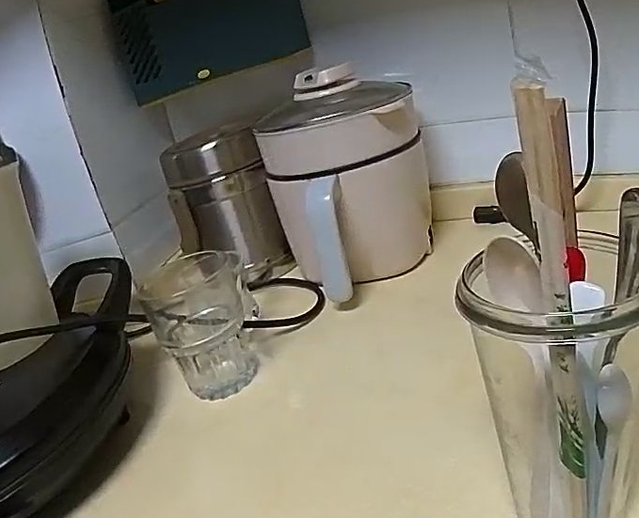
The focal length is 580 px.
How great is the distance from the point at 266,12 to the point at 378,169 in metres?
0.245

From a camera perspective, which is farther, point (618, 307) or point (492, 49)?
point (492, 49)

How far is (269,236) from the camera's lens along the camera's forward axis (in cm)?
72.7

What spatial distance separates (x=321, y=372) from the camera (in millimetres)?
502

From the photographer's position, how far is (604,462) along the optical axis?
22.5cm

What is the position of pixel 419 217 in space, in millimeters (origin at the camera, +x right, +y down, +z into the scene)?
(108, -47, 643)

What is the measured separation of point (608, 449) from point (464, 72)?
548 millimetres

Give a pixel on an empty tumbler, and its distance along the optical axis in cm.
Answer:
(203, 333), 52.5 cm

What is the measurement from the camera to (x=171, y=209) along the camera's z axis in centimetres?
76.6

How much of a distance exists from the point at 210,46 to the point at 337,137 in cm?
24.0

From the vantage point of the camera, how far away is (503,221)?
2.268 ft

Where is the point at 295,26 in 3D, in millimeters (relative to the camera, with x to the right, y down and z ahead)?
(-41, -278, 663)

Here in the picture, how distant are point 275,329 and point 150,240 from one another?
0.888ft

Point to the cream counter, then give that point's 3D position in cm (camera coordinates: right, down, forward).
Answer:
[373, 455], at (3.5, 13.4, 38.5)

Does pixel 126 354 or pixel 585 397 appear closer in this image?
pixel 585 397

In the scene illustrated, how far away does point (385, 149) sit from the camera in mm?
588

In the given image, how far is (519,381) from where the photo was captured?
0.223m

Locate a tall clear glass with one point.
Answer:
(566,427)

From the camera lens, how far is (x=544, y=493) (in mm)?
246

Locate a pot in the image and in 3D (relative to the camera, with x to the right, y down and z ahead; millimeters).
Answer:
[344,192], at (24, -68, 596)

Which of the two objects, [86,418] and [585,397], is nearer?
[585,397]
